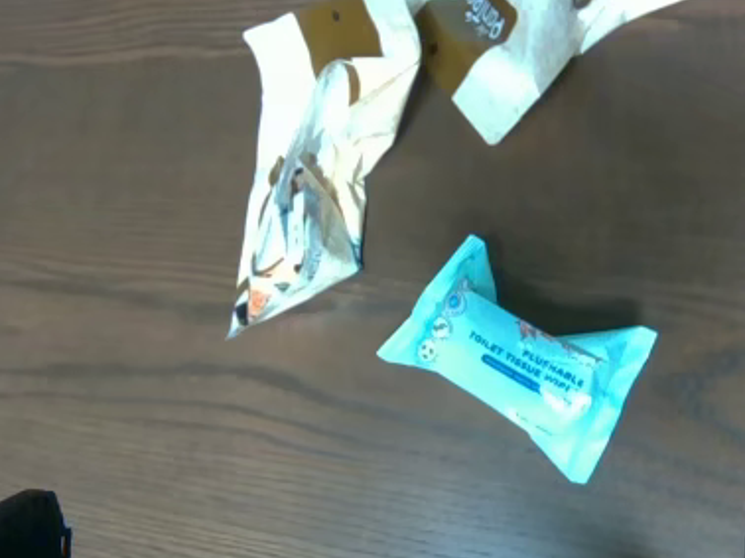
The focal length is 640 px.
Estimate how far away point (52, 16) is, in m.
0.55
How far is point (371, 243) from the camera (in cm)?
40.7
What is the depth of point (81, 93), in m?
0.51
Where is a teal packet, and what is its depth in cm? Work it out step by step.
Pixel: (552, 381)
Endpoints: (429, 287), (621, 411)
Apparent size = √((621 - 429)² + (411 - 287)²) = 229 px
Physical size ≈ 11.7 cm
Distance = focal length · physical size / apparent size = 640 · 11.7 / 229 = 32.7 cm
